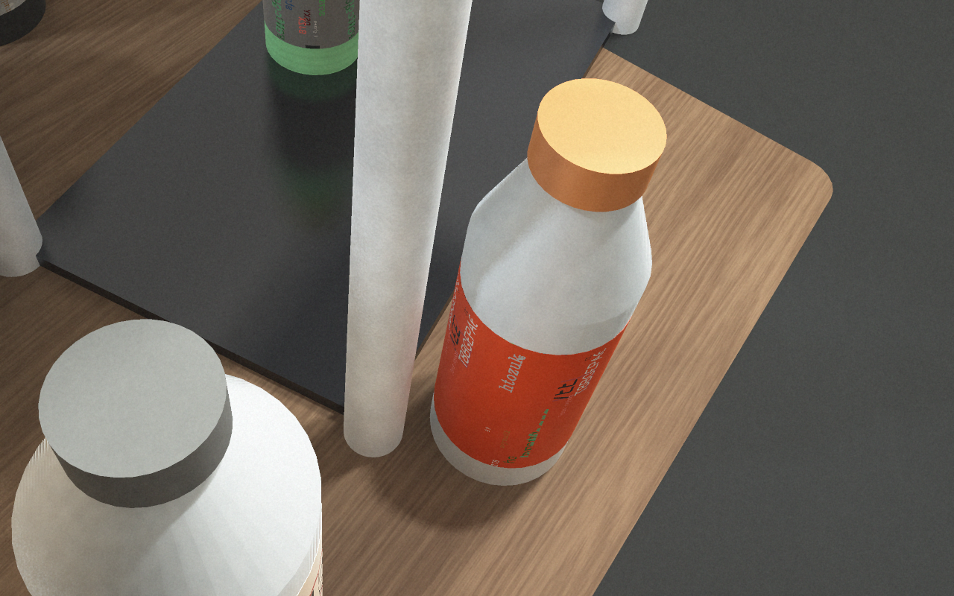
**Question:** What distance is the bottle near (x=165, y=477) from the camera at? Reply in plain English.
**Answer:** In this image, the depth of the bottle near (x=165, y=477) is roughly 14.9 centimeters.

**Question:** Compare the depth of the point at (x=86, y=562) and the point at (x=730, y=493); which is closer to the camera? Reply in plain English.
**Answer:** Between the point at (x=86, y=562) and the point at (x=730, y=493), the one closer to the camera is the point at (x=86, y=562).

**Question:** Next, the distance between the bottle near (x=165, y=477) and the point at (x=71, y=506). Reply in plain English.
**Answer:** The Euclidean distance from the bottle near (x=165, y=477) to the point at (x=71, y=506) measures 2.8 centimeters.

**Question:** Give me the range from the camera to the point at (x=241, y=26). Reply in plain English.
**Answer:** Along the camera's viewing axis, the point at (x=241, y=26) is 41.7 centimeters out.

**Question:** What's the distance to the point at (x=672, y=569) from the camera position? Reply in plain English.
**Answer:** The point at (x=672, y=569) has a depth from the camera of 30.7 centimeters.

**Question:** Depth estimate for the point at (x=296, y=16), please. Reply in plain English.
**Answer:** Looking through the camera, the point at (x=296, y=16) is about 38.0 centimeters away.

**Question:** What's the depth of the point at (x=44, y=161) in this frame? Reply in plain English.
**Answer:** The camera sees the point at (x=44, y=161) at a depth of 36.7 centimeters.

